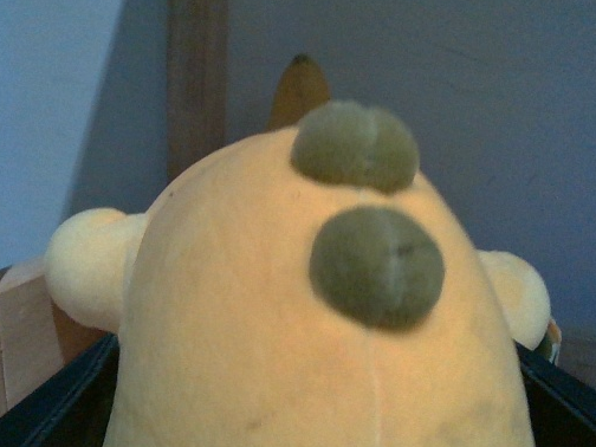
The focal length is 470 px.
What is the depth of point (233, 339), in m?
0.07
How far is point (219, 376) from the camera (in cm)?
6.8
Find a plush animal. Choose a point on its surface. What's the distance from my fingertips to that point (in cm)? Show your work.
Where the fingertips would meet: pixel (298, 353), depth ≈ 10.0 cm
Plush animal: pixel (297, 360), depth ≈ 6.5 cm
Forward = object depth − fingertip depth = 6.5 − 10.0 = -3.5 cm
Right of the fingertips ≈ -0.3 cm
Down from the fingertips ≈ -0.7 cm
Total distance = √(forward² + right² + down²) = √((-3.5)² + (-0.3)² + (-0.7)²) = 3.6 cm
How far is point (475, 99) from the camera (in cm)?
32.9
